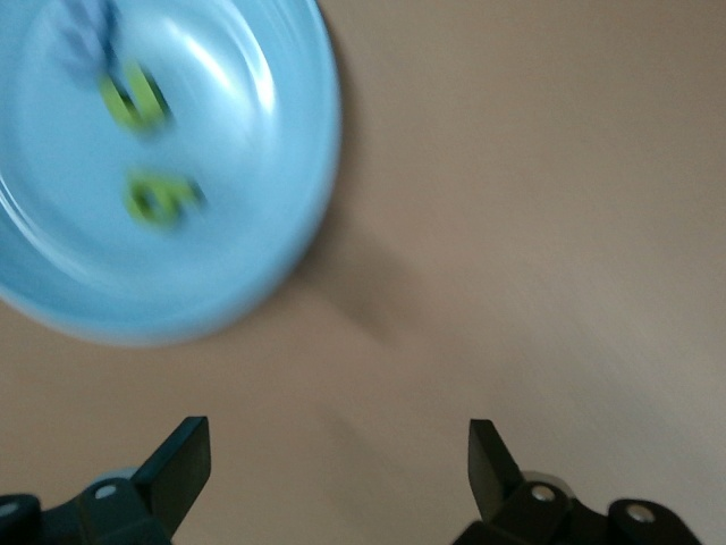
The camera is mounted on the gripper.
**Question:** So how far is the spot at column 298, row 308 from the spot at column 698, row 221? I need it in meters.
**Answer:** 0.192

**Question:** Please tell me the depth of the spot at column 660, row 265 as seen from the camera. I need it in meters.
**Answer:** 0.205

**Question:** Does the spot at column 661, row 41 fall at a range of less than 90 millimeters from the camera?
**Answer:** No

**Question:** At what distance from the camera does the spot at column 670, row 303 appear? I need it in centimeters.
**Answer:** 20.8

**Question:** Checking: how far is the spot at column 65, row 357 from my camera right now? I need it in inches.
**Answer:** 9.2

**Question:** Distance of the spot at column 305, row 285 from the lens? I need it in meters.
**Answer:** 0.219

